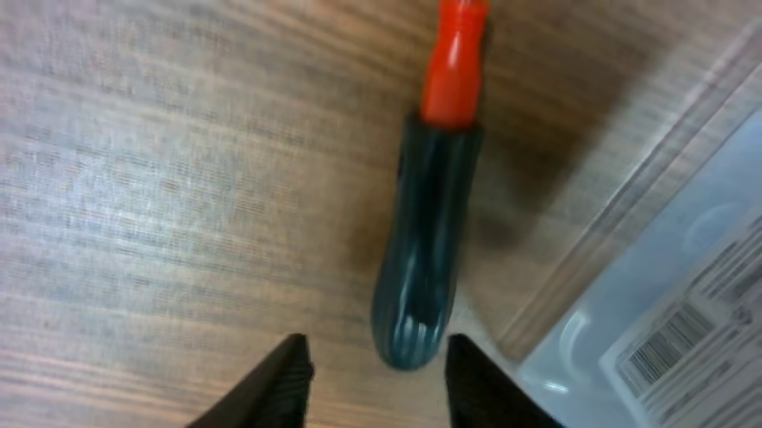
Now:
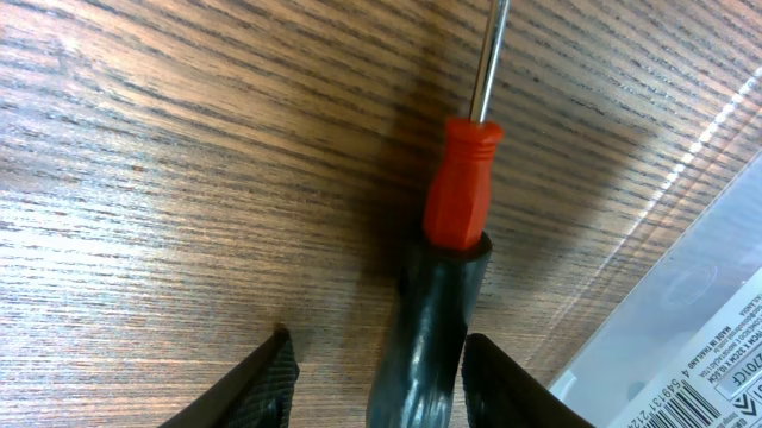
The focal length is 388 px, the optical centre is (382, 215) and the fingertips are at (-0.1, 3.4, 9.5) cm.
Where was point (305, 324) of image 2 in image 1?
[313, 211]
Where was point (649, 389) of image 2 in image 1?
[650, 313]
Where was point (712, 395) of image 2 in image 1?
[709, 310]
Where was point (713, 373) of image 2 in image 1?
[714, 290]
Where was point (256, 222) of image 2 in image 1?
[271, 101]
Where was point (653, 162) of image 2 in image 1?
[667, 79]
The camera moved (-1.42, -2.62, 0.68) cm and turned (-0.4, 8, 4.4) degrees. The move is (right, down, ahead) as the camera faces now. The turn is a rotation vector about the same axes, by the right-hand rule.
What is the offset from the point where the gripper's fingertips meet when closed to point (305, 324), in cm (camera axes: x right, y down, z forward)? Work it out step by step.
Same point in image 1: (313, 211)
Lens distortion: small
Corrected for the turn = (313, 211) rotated by (0.4, -8, -4.4) degrees = (255, 216)
Parallax in y = 216 - 324 = -108 px
Pixels from centre = 216 - 215 = 1 px
Depth = (focal length * move down - pixels from centre * move ahead) / parallax = (388 * (-2.62) - 1 * 0.68) / (-108) = (-1016.56 - 0.68) / (-108) = -1017.24 / (-108) = 9.4 cm
Right of the camera = (x - centre x) * depth / focal length = (305 - 382) * 9.4 / 388 = -1.9 cm
Down from the camera = (y - centre y) * depth / focal length = (324 - 215) * 9.4 / 388 = 2.6 cm
From the fingertips = (right, down, depth) - fingertips = (-1.9, 2.6, 9.4) - (-0.1, 3.4, 9.5) = (-1.8, -0.8, -0.1) cm
Would the fingertips close on that exact spot? yes
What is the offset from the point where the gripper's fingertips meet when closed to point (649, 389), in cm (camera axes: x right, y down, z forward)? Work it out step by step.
Same point in image 1: (650, 313)
Lens distortion: small
Corrected for the turn = (650, 313) rotated by (0.4, -8, -4.4) degrees = (582, 285)
Parallax in y = 285 - 389 = -104 px
Pixels from centre = 285 - 215 = 70 px
Depth = (focal length * move down - pixels from centre * move ahead) / parallax = (388 * (-2.62) - 70 * 0.68) / (-104) = (-1016.56 - 47.6) / (-104) = -1064.16 / (-104) = 10.2 cm
Right of the camera = (x - centre x) * depth / focal length = (649 - 382) * 10.2 / 388 = 7.0 cm
Down from the camera = (y - centre y) * depth / focal length = (389 - 215) * 10.2 / 388 = 4.6 cm
From the fingertips = (right, down, depth) - fingertips = (7.0, 4.6, 10.2) - (-0.1, 3.4, 9.5) = (7.1, 1.2, 0.7) cm
Would the fingertips close on that exact spot? no
